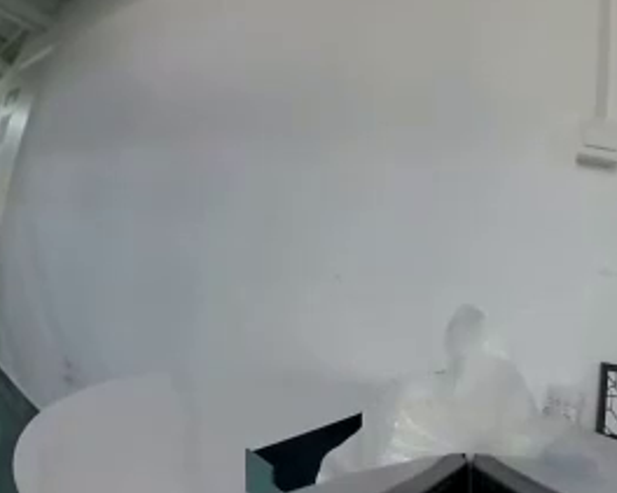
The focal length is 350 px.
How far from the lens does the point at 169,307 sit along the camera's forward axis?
42.86 inches

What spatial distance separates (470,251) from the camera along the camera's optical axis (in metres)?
0.647

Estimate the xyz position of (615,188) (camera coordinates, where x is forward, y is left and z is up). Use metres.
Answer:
(0.505, -0.574, 0.137)

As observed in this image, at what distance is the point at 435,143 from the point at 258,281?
53.1 centimetres

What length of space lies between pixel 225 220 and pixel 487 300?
0.702m

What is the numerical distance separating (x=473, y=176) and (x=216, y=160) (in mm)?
719

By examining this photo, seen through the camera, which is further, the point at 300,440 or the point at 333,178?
the point at 333,178

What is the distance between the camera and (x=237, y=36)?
115.3 cm

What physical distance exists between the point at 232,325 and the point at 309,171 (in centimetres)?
42.7

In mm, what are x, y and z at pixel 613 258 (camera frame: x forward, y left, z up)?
(490, -556, -10)

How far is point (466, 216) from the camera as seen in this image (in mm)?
664

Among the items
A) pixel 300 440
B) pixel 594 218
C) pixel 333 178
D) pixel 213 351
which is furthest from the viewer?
pixel 213 351

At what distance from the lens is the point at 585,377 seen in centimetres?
48.3

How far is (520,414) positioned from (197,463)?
737mm

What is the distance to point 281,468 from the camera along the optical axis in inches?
13.38

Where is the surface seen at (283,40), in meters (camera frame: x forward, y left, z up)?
(1.034, 0.107, 0.595)

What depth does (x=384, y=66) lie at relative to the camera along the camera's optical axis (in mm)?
834

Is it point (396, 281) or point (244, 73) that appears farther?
point (244, 73)

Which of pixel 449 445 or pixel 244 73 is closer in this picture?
pixel 449 445

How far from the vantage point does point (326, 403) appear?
0.685 m

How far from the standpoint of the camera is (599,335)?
48.2 cm

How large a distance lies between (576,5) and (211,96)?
1.046 metres

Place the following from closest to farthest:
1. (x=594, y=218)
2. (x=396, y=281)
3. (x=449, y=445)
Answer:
1. (x=449, y=445)
2. (x=594, y=218)
3. (x=396, y=281)
